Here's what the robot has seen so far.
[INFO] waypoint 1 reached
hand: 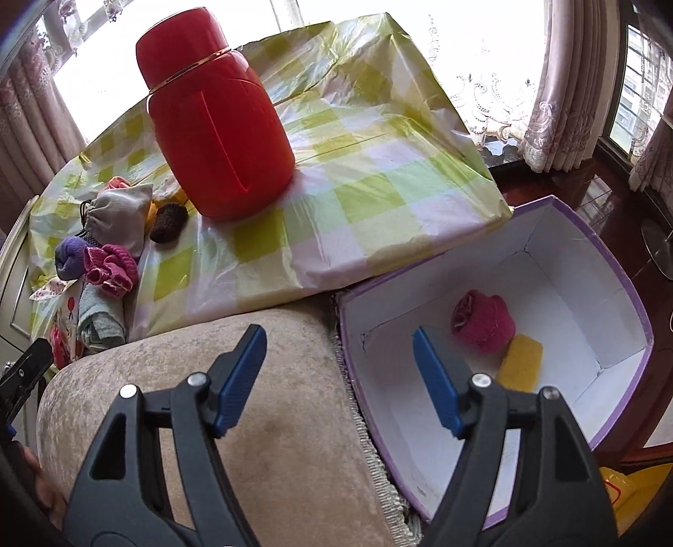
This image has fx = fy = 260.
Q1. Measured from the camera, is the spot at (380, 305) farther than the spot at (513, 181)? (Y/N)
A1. N

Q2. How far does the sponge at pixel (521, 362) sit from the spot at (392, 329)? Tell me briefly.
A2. Looks like 0.167 m.

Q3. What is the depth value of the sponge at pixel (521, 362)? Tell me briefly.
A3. Close to 0.223 m.

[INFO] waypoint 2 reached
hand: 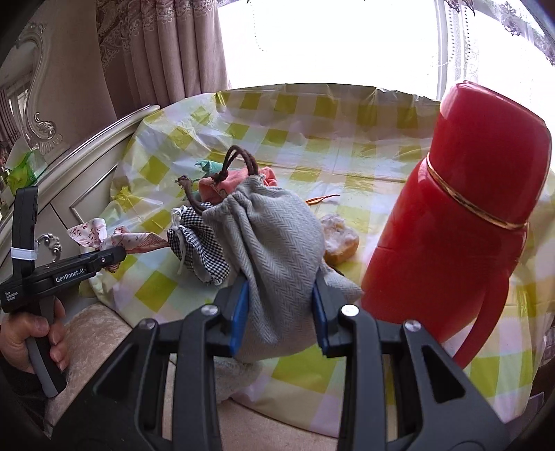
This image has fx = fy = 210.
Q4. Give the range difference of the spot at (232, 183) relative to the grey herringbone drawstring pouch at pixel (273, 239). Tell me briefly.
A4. Looks like 0.178 m.

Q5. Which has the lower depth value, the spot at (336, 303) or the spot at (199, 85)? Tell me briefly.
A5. The spot at (336, 303) is in front.

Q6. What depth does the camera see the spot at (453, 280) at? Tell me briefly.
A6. 0.095 m, roughly.

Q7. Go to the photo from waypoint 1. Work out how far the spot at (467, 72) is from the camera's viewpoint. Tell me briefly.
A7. 0.679 m or so.

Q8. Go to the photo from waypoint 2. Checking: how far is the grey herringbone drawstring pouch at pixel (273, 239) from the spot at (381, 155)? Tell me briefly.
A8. About 0.427 m apart.

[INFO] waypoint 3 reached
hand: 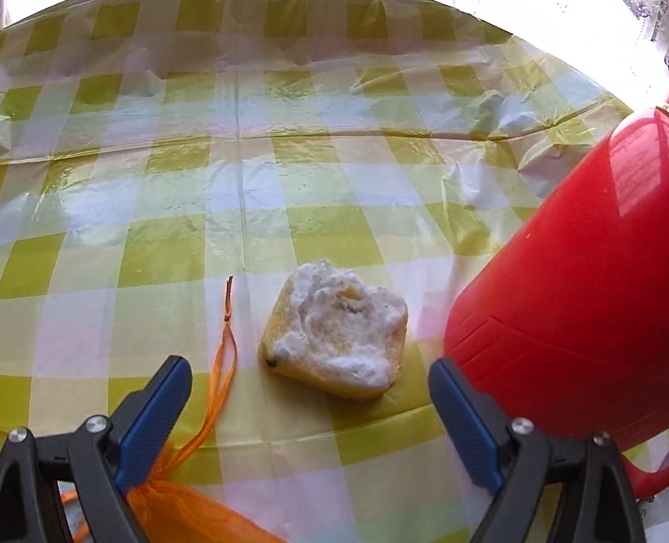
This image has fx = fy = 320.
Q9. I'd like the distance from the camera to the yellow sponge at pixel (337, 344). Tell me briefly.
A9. I'd say 0.136 m.

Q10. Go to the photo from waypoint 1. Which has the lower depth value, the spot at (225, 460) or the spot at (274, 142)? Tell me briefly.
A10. The spot at (225, 460), I think.

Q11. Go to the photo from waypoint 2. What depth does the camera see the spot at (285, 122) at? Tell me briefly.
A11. 0.529 m or so.

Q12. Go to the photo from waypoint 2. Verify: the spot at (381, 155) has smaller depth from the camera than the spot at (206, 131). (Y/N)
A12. Y

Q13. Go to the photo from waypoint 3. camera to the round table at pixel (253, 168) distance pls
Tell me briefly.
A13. About 0.239 m from the camera.

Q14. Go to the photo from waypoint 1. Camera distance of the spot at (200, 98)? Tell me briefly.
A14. The depth is 0.152 m.

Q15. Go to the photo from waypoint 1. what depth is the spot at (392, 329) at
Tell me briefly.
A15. The spot at (392, 329) sits about 0.306 m away.

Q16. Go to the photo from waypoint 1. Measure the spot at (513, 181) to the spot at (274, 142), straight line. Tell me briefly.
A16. 1.285 m

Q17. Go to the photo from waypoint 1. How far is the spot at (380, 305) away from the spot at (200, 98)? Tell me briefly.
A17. That's roughly 0.256 m.

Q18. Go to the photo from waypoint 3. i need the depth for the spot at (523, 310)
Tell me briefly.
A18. 0.109 m or so.

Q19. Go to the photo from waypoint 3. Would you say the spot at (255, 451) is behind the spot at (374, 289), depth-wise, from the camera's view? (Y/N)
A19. N

